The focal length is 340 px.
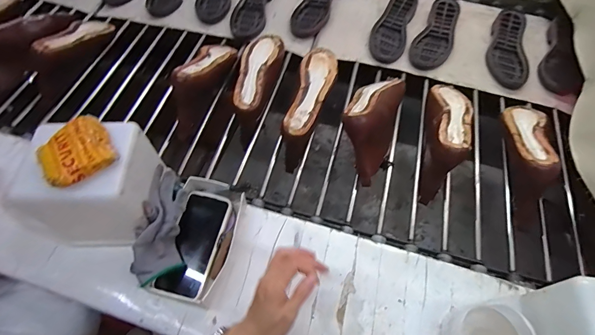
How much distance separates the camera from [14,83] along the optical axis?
82.5 cm

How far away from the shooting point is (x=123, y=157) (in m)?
0.466

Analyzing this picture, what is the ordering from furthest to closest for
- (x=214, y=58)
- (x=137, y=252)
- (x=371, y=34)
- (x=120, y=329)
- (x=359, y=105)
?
1. (x=120, y=329)
2. (x=371, y=34)
3. (x=214, y=58)
4. (x=359, y=105)
5. (x=137, y=252)

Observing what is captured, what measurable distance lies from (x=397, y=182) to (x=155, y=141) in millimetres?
578

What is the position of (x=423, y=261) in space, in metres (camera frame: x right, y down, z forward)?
(0.207, 0.154, 0.562)

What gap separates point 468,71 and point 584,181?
0.372 m

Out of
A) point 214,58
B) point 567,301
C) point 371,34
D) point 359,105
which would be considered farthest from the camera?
point 371,34

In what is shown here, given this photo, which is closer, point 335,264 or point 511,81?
point 335,264

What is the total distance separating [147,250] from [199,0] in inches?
30.93

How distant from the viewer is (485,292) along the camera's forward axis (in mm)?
538

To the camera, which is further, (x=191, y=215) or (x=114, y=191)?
(x=191, y=215)

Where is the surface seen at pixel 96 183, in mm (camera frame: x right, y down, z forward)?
(-266, 21, 453)

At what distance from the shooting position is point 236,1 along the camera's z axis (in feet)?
3.193

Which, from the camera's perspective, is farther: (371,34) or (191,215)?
(371,34)

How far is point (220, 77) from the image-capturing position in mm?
790

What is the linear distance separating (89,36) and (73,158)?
1.825ft

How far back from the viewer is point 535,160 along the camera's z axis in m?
0.578

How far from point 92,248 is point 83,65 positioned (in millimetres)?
502

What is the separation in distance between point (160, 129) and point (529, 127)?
75.5 centimetres

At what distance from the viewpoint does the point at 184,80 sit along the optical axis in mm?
667

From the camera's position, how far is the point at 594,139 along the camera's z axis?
58.3 cm

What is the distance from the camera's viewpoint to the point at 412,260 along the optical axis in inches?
22.19

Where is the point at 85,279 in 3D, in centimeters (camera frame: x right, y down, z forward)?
(-33.9, 17.9, 54.6)
